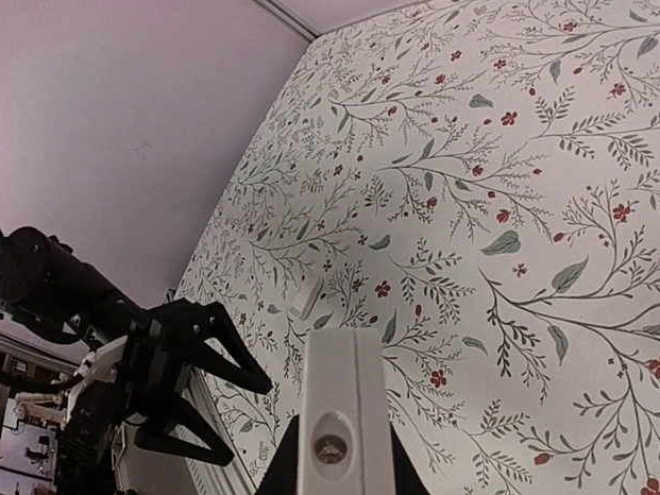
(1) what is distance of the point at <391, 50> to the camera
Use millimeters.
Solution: 493
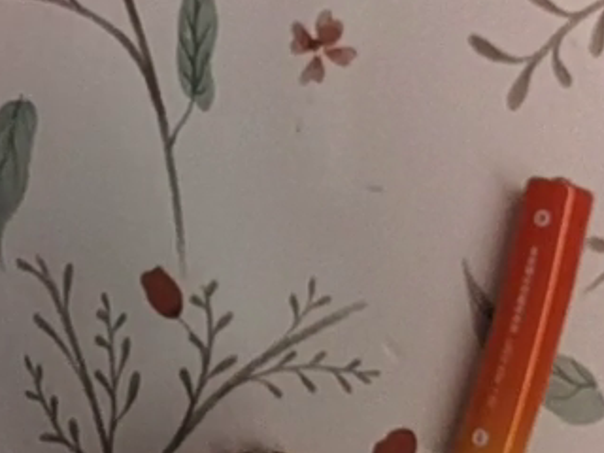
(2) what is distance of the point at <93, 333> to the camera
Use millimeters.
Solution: 97
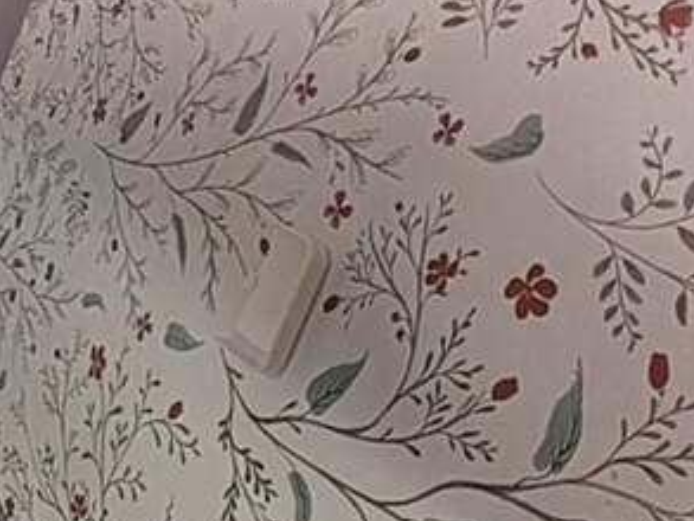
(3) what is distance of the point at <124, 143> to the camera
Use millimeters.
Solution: 444
